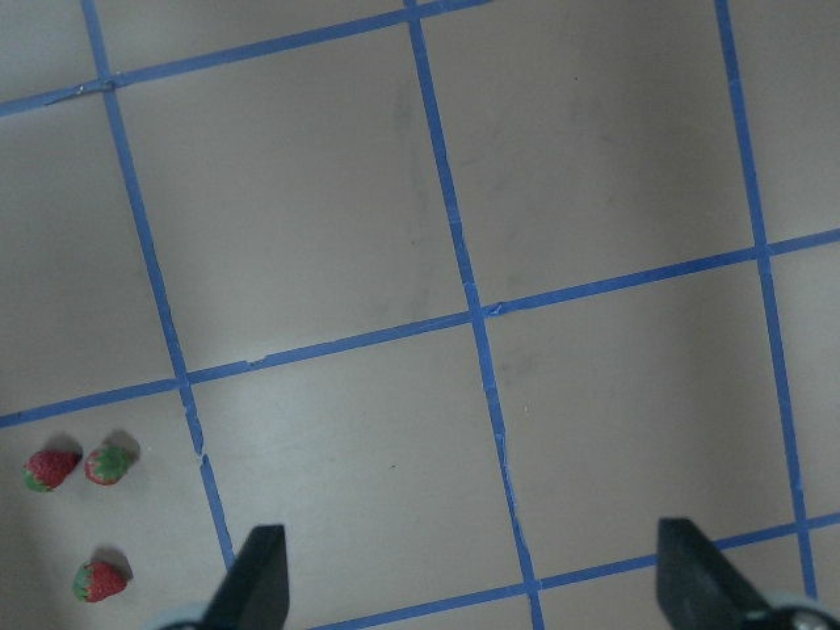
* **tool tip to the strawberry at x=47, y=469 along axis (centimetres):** 30.3
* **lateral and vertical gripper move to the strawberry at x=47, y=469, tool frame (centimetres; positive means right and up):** [-30.8, -9.4]
